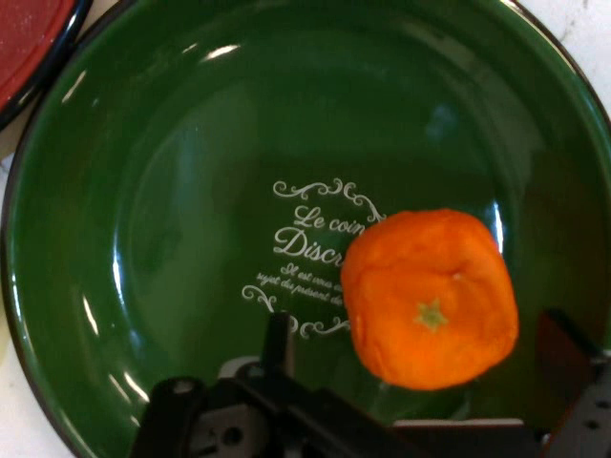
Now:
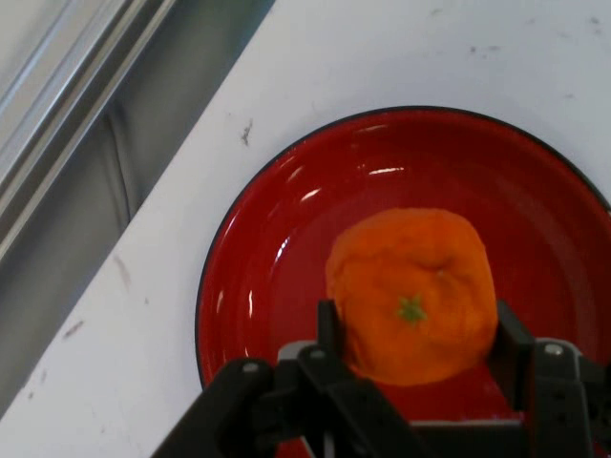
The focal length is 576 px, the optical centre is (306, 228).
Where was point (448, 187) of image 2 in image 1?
out of view
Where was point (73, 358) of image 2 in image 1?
out of view
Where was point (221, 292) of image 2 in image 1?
out of view
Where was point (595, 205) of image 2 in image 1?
out of view
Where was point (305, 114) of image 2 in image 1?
out of view
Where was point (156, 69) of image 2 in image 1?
out of view
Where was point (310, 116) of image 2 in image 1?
out of view
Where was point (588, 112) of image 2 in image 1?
out of view
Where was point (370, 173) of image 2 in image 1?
out of view
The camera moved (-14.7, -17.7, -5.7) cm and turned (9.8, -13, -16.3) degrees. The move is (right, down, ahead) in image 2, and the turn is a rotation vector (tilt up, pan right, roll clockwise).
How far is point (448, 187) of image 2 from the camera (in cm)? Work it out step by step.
Match in image 1: out of view, so can't triangulate
Estimated depth ≈ 36.1 cm
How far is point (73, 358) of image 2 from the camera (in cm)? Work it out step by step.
Match in image 1: out of view, so can't triangulate
Estimated depth ≈ 41.4 cm
